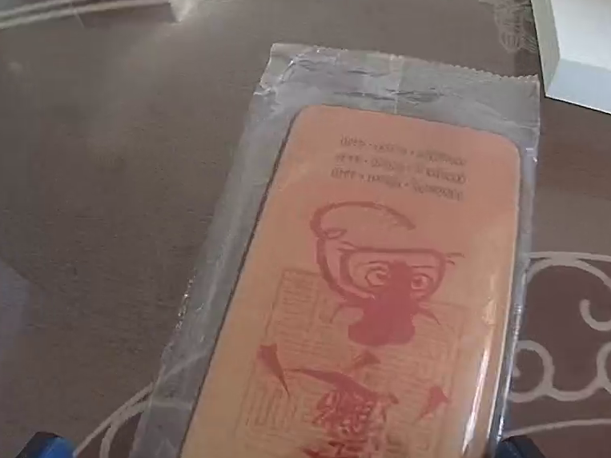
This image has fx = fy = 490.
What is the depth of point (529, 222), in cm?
12.7
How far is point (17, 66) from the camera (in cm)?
21.3
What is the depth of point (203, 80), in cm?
18.2
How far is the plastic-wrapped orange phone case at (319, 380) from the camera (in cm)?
12.2
